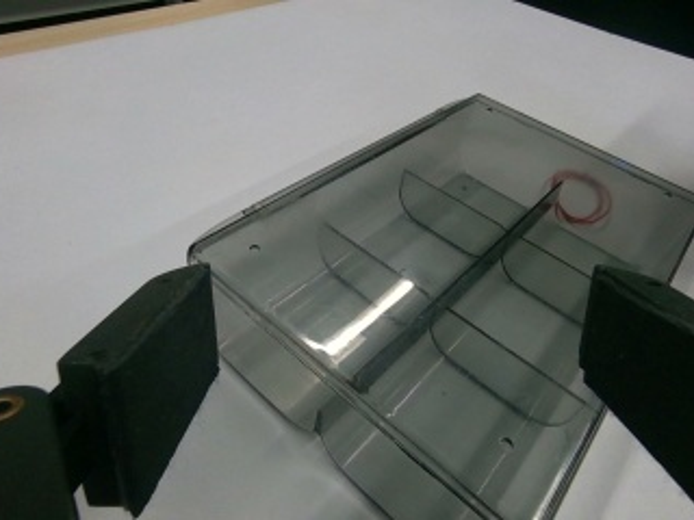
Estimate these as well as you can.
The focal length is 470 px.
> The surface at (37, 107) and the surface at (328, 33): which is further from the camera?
The surface at (328, 33)
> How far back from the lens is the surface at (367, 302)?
About 205 mm
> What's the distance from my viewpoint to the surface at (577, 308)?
About 215 mm
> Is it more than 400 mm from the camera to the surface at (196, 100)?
No
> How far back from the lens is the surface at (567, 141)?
About 231 mm
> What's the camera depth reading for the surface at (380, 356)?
About 175 mm
